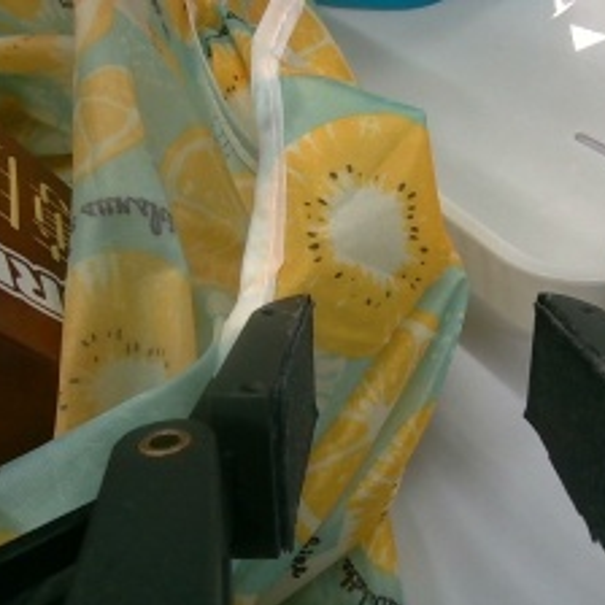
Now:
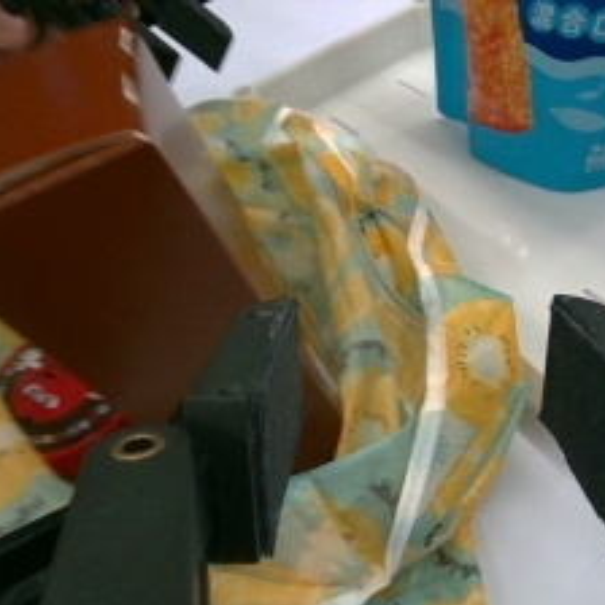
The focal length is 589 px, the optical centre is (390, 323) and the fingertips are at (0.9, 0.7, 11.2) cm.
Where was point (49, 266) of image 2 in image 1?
out of view
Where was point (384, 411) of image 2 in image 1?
[166, 340]
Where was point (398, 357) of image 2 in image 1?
[195, 226]
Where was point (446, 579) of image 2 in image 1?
out of view
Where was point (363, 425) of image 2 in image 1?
[115, 369]
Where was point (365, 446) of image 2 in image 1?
[115, 407]
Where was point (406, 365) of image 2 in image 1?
[212, 234]
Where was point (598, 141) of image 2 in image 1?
out of view
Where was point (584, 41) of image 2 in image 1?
out of view
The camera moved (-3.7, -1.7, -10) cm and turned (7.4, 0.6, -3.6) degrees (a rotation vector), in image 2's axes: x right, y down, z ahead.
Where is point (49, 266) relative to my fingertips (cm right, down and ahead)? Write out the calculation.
Same point in image 1: out of view, so can't triangulate
Depth by eye ~ 11.3 cm
Right of the camera = (x - centre x) * depth / focal length = (49 - 390) * 11.3 / 589 = -6.5 cm
Down from the camera = (y - centre y) * depth / focal length = (266 - 323) * 11.3 / 589 = -1.1 cm
Offset = (right, down, depth) - fingertips = (-6.5, -1.1, 11.3) - (0.9, 0.7, 11.2) = (-7.4, -1.8, 0.1) cm
If I closed now, would that point be between the fingertips? no
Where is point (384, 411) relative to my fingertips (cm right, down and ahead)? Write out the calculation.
Same point in image 1: (166, 340)
Lens distortion: small
Without the rotation = (166, 340) rotated by (-7.4, -0.6, 3.6) degrees = (153, 402)
Parallax in x = 153 - 384 = -231 px
Pixels from centre = 153 - 390 = -237 px
Depth = (focal length * move right - pixels from centre * move ahead) / parallax = (589 * (-3.7) - (-237) * (-10)) / (-231) = (-2179.3 - 2370) / (-231) = -4549.3 / (-231) = 19.7 cm
Right of the camera = (x - centre x) * depth / focal length = (384 - 390) * 19.7 / 589 = -0.2 cm
Down from the camera = (y - centre y) * depth / focal length = (411 - 323) * 19.7 / 589 = 2.9 cm
Offset = (right, down, depth) - fingertips = (-0.2, 2.9, 19.7) - (0.9, 0.7, 11.2) = (-1.1, 2.2, 8.5) cm
If I closed now, would that point be between the fingertips? no
